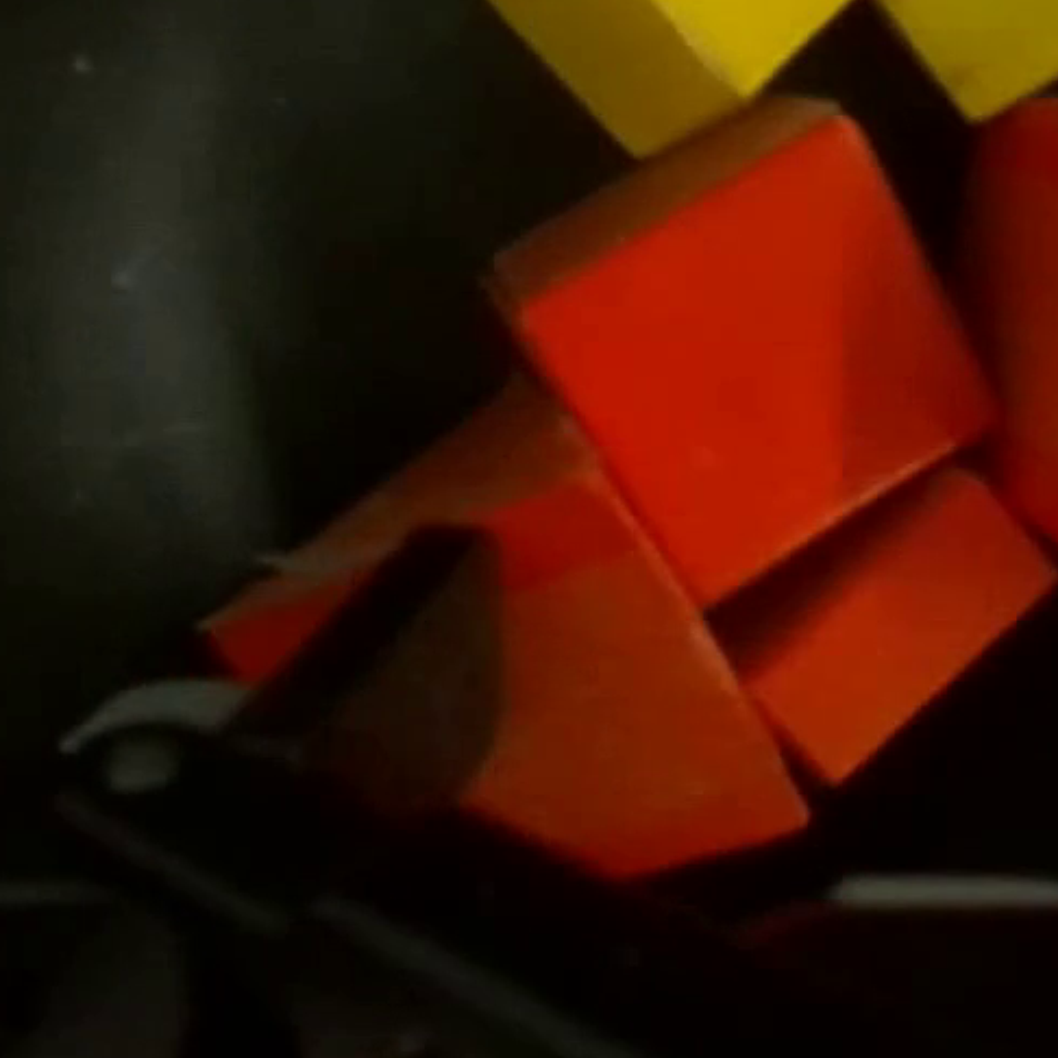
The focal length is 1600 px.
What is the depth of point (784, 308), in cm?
15.2
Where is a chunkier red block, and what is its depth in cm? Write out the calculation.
Location: (884, 608)
Opposite edges: (764, 715), (998, 503)
Span in the image = √((998 − 764)² + (715 − 503)²) = 316 px
True span ≈ 3.2 cm
Depth = focal length × true span / span in the image = 1600 × 3.2 / 316 = 16.2 cm
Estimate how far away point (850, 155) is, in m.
0.150
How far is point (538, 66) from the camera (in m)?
0.176
